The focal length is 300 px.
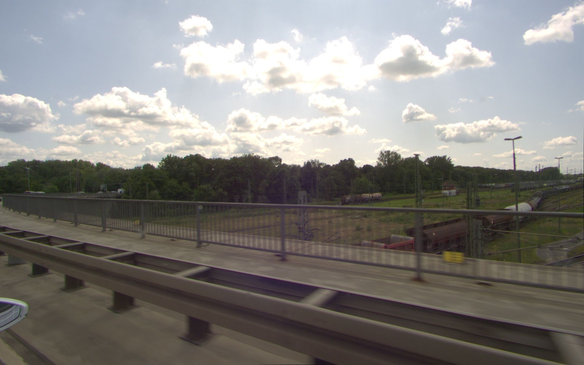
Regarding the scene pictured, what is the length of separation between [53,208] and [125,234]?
20.7 ft

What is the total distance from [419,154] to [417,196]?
726cm

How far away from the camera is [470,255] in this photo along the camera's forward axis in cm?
3334

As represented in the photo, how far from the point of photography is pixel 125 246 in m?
7.00

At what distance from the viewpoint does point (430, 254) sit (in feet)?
117

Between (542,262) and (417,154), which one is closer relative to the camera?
(542,262)

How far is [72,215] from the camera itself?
1114 cm

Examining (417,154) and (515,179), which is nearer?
(515,179)

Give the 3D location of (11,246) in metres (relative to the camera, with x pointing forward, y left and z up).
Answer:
(4.82, 4.53, -0.91)

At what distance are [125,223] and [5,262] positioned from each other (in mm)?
3094

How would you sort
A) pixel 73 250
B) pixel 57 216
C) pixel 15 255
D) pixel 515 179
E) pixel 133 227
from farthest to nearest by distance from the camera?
1. pixel 515 179
2. pixel 57 216
3. pixel 133 227
4. pixel 15 255
5. pixel 73 250

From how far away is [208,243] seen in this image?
6.75m

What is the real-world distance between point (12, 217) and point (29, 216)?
0.66 metres

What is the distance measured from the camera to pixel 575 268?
32.1 metres

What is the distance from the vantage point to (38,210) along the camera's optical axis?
1399cm

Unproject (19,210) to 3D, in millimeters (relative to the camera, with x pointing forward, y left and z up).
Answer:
(18231, 16642, -1306)

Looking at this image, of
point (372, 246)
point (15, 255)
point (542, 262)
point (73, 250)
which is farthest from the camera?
point (542, 262)

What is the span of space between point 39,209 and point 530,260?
1804 inches

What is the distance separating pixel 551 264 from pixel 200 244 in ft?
139

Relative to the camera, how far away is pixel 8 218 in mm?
13643

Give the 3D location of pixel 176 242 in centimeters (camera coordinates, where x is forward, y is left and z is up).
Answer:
(739, 286, -129)

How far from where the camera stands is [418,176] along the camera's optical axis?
177 ft

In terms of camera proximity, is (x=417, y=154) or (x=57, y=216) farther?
(x=417, y=154)
